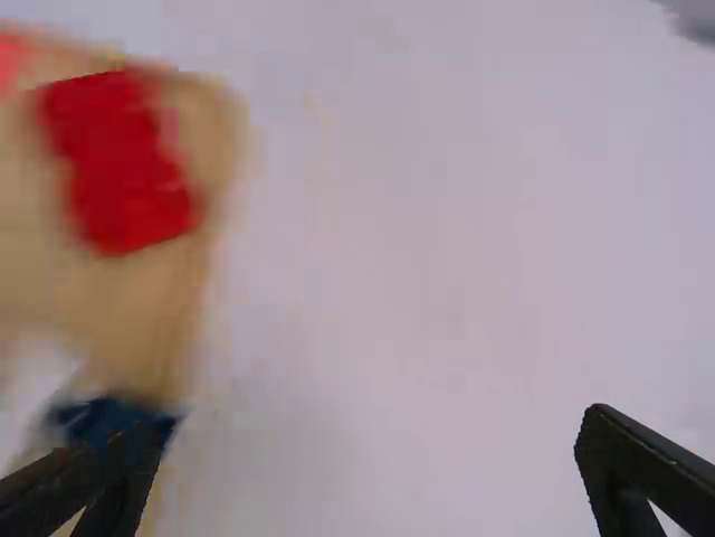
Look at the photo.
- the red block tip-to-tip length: 9.8 cm
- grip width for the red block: 5.2 cm
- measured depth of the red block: 22.6 cm
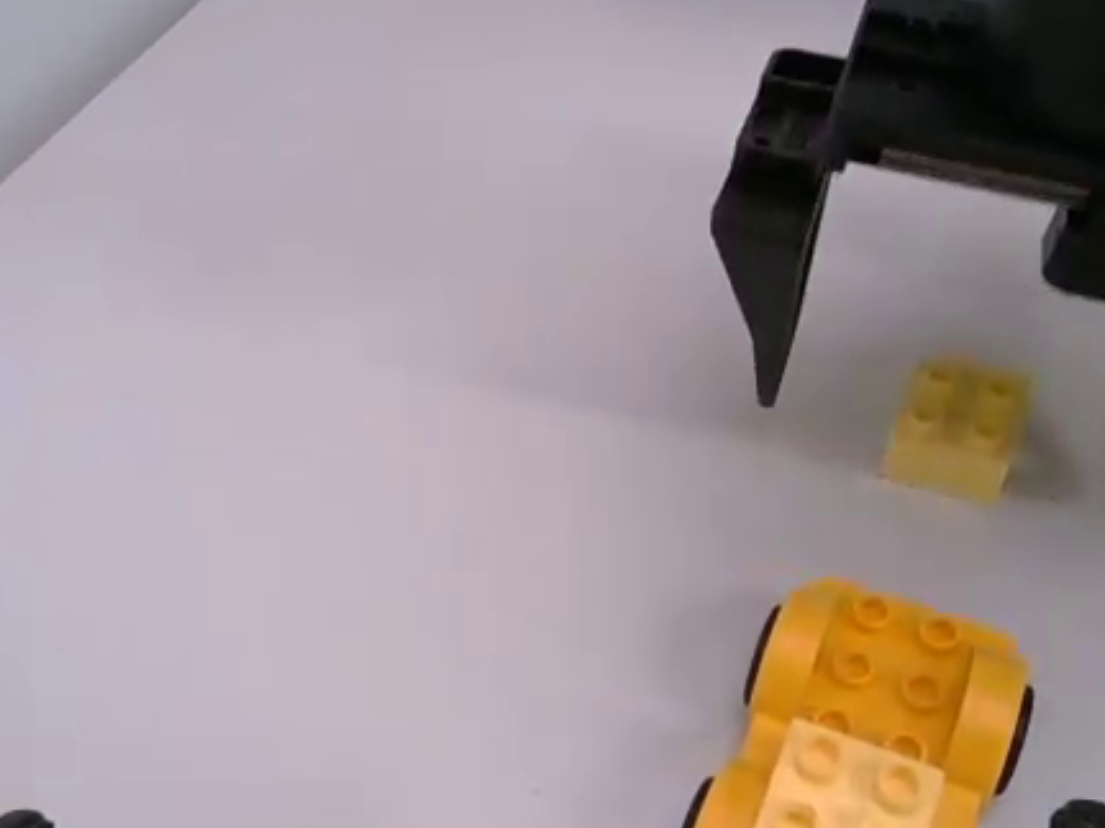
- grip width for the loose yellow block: 3.2 cm
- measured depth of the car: 23.2 cm
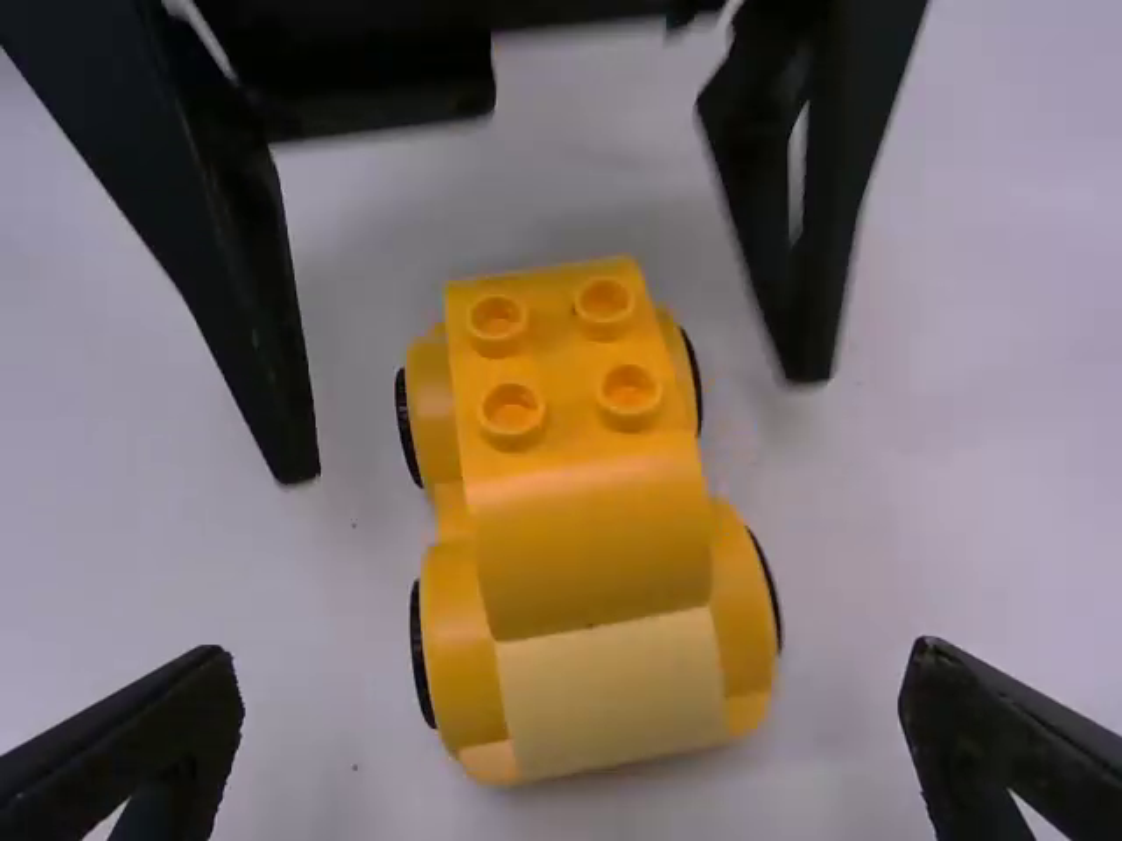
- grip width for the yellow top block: 3.2 cm
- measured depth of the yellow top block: 9.1 cm
